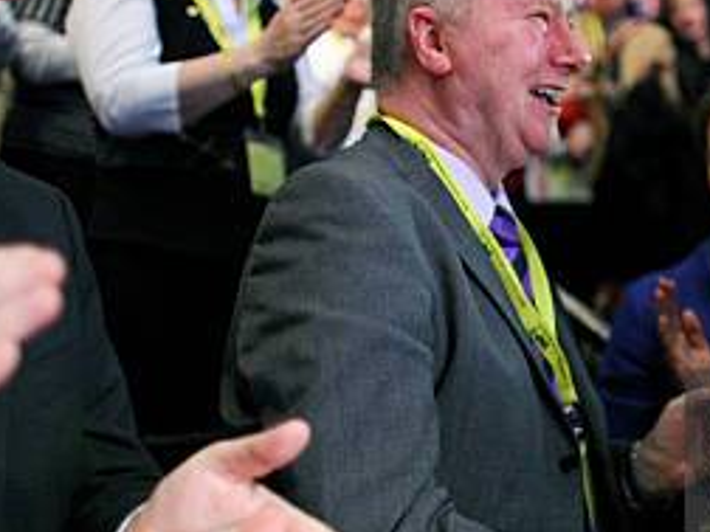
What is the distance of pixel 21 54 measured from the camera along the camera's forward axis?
137 inches

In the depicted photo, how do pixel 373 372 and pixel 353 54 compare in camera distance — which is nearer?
pixel 373 372

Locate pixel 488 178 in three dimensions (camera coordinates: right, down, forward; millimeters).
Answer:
(196, -128, 2240)

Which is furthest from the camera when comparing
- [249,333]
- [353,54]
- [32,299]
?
[353,54]

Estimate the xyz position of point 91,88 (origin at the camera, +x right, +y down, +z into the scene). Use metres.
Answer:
(-0.53, -0.36, 3.17)

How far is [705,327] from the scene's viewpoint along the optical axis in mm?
3034

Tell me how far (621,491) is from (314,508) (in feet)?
2.12

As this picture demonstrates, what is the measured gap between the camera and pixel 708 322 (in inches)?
120

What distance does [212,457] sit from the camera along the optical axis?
1295 mm

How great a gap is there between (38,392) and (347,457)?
0.40 metres

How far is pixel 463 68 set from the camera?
2.18m

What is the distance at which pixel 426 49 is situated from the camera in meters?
2.19

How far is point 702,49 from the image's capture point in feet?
19.4

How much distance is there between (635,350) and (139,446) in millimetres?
1603

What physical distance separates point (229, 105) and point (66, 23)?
467 mm

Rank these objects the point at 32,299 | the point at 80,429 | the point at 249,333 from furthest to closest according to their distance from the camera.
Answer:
the point at 249,333
the point at 80,429
the point at 32,299

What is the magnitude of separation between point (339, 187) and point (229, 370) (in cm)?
30

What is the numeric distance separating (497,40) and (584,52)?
0.18 m

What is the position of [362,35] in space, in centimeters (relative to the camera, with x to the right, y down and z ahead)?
(2, -62, 412)

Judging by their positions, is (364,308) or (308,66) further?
(308,66)

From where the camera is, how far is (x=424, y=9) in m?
2.20

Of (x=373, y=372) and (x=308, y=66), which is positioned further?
(x=308, y=66)

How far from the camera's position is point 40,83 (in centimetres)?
348
